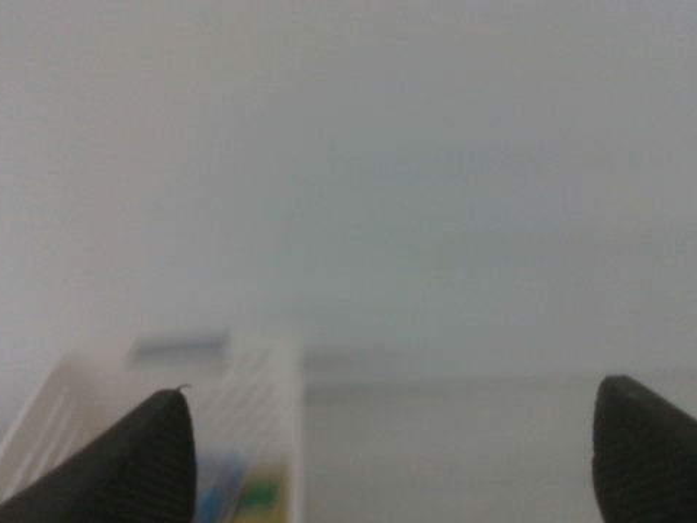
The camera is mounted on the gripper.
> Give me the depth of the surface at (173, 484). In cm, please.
Maybe 10.7 centimeters.
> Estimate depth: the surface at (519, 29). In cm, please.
It's 49.7 centimeters away.
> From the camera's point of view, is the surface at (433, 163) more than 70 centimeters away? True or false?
false
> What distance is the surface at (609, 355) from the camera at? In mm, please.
About 642 millimeters.
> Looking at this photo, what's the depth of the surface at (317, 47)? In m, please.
Close to 0.505 meters.
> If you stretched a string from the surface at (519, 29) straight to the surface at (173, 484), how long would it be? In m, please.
Somewhere around 0.472 meters.
